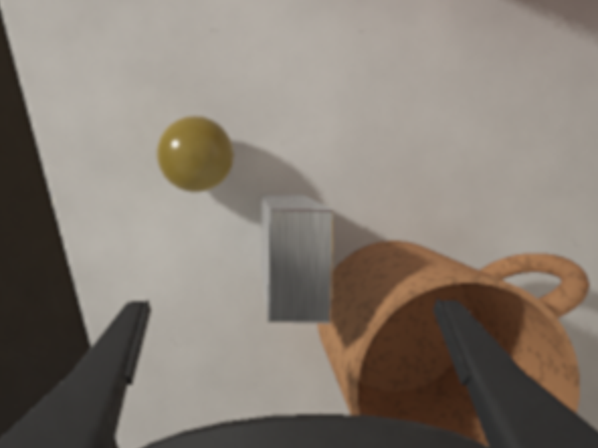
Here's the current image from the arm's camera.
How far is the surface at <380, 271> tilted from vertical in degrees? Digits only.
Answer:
0
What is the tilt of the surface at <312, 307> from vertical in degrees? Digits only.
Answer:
90
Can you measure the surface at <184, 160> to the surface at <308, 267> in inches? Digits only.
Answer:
3.3
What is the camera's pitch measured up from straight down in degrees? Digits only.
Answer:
10
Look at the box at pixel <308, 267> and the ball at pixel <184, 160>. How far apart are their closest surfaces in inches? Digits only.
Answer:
0.9
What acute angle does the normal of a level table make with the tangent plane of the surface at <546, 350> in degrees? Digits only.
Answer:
0
